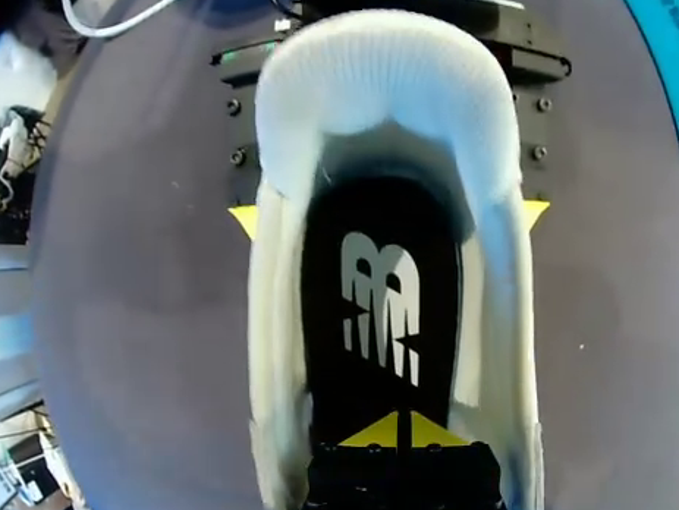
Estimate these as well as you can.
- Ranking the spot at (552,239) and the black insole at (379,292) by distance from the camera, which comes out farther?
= spot at (552,239)
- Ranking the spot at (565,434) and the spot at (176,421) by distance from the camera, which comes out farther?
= spot at (176,421)
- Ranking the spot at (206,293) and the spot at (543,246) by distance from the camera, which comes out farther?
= spot at (206,293)
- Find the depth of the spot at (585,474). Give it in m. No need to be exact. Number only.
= 0.12
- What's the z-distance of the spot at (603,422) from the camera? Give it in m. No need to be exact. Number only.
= 0.12
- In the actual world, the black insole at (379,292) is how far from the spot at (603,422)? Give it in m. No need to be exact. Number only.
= 0.18
